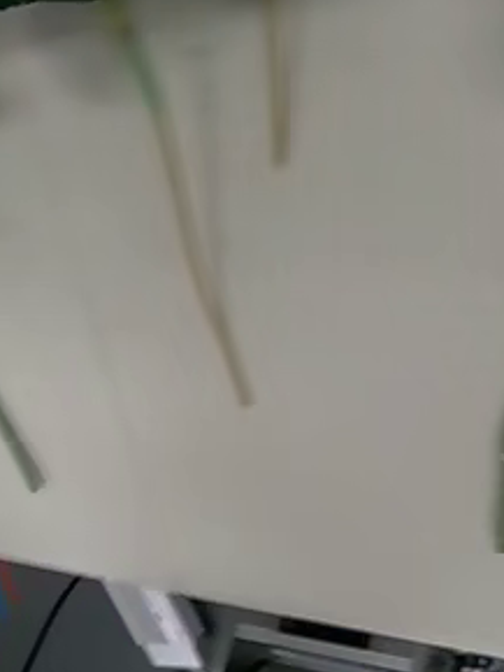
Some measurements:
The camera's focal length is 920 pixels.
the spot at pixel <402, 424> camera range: 15.5 inches
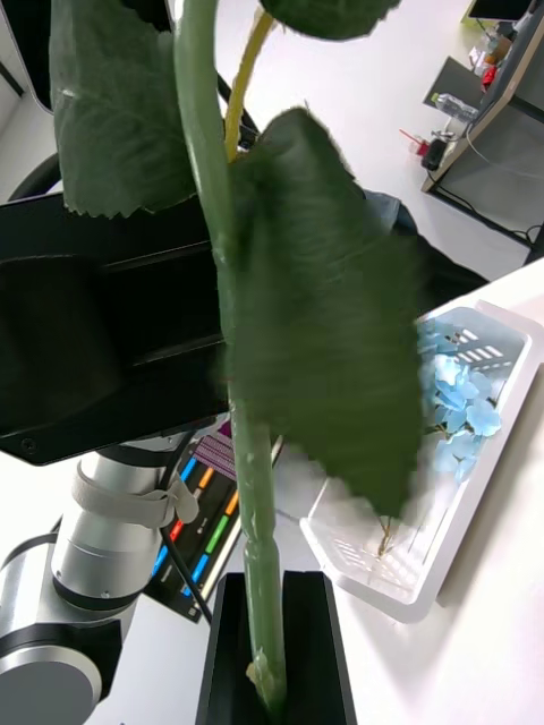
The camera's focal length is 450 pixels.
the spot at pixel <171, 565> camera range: 67.3 inches
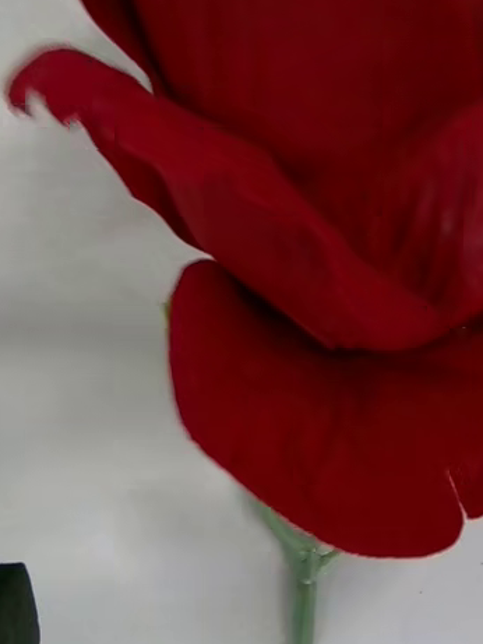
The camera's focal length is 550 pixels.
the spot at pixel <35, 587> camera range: 5.9 inches
